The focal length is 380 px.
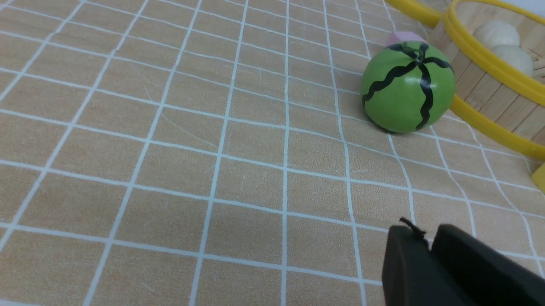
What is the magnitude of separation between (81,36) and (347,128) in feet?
0.757

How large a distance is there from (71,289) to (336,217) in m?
0.159

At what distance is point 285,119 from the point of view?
31.4 centimetres

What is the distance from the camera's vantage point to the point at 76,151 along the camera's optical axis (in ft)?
0.771

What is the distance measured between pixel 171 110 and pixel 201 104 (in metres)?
0.025

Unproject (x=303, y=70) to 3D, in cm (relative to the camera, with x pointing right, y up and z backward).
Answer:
(2.8, 8.5, -37.5)

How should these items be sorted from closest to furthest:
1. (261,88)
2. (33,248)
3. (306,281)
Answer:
(33,248) → (306,281) → (261,88)

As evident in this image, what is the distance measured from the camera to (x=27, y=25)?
0.992 feet

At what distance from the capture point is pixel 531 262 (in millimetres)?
282

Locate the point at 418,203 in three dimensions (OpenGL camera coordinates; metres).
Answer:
(0.108, -0.035, -0.291)

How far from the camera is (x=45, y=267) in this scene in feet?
0.610

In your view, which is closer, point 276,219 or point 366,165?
point 276,219

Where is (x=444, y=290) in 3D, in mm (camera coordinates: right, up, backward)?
(37, -29, -84)

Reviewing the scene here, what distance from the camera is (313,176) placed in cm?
28.0

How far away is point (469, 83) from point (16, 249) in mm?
390

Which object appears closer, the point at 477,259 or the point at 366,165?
the point at 477,259

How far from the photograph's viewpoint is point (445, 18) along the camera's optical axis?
0.415 meters

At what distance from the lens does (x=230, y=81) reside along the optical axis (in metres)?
0.329

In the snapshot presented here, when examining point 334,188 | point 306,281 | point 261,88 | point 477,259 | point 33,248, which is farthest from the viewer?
point 261,88

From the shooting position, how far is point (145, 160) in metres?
0.246

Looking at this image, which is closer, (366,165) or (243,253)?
(243,253)

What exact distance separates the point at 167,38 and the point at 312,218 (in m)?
0.212

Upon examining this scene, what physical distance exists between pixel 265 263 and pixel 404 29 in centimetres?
41.2
